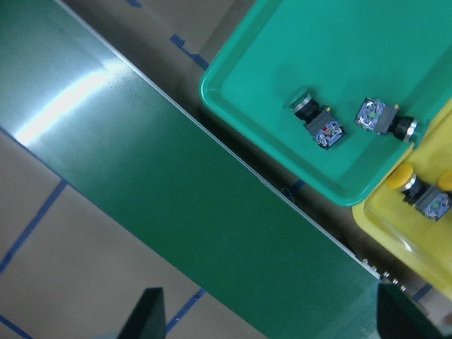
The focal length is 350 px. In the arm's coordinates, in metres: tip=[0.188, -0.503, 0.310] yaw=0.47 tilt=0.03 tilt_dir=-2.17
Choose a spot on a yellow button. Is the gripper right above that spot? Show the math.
Yellow button: at (401, 176)
Going straight down, the gripper lands at: (259, 190)
Error right in the picture ≈ 0.177 m
Error up in the picture ≈ 0.006 m
Picture right, in the arm's axes = (cos(yaw), sin(yaw)) = (cos(0.47), sin(0.47)) = (0.892, 0.453)
Picture up, in the arm's axes = (-sin(yaw), cos(yaw)) = (-0.453, 0.892)
Move = error right × picture right + error up × picture up = 0.177 × (0.892, 0.453) + 0.006 × (-0.453, 0.892) = (0.155, 0.086) m
Goal = tip + move = (0.188, -0.503) + (0.155, 0.086) = (0.343, -0.417) m
Length of the move = √(0.155² + 0.086²) = 0.177 m
Lined up (within 0.02 m)? 0.177 ≥ 0.02, so no
